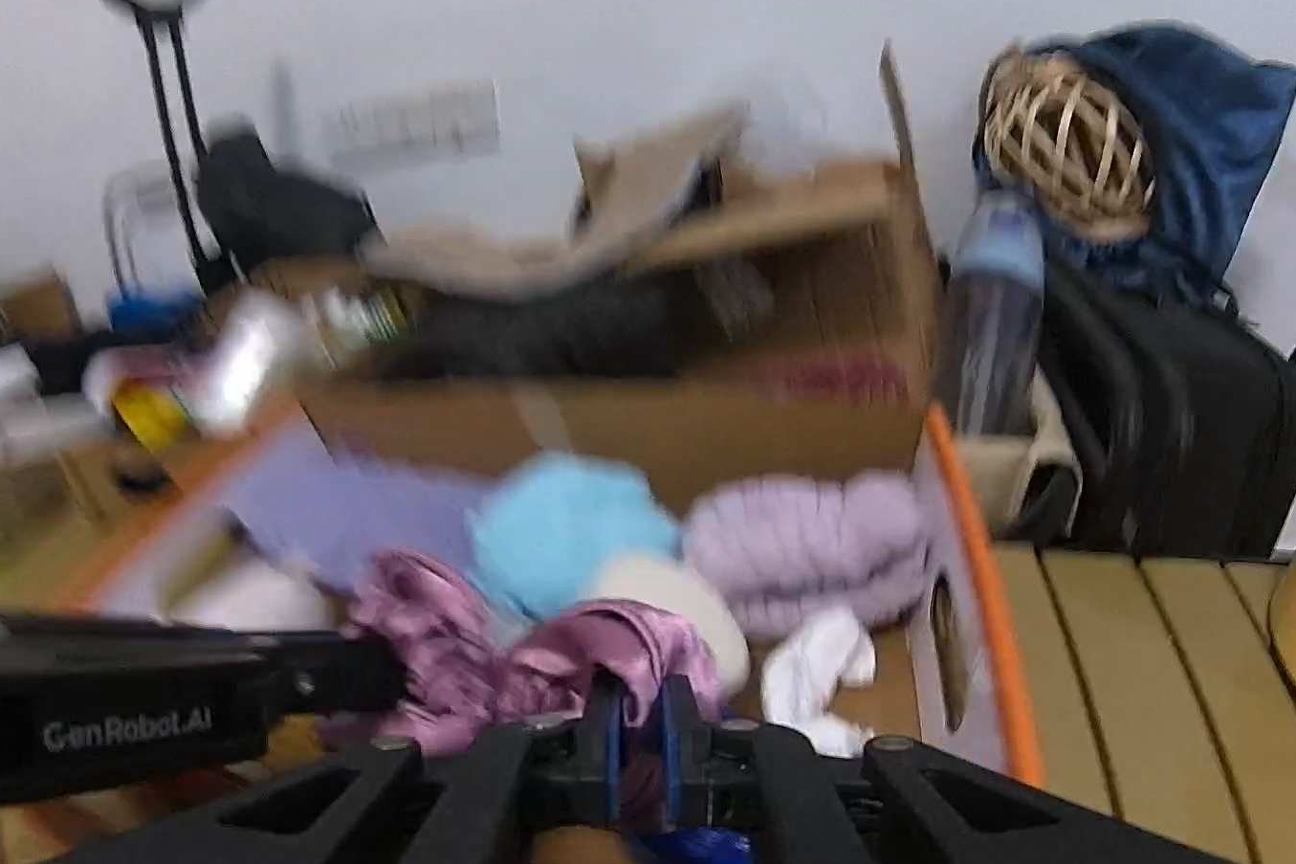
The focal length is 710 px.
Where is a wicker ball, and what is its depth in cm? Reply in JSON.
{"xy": [1058, 133], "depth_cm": 50.0}
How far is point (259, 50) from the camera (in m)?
0.723
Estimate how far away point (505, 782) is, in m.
0.081
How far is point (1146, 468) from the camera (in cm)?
27.8
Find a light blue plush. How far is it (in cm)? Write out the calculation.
Pixel: (564, 513)
Endpoints: (475, 570), (647, 484)
Size in pixels = √((647 − 475)² + (570 − 484)²) = 192 px
Physical size ≈ 8.3 cm
Distance from the camera = focal length × physical size ÷ size in pixels = 710 × 8.3 ÷ 192 = 30.7 cm
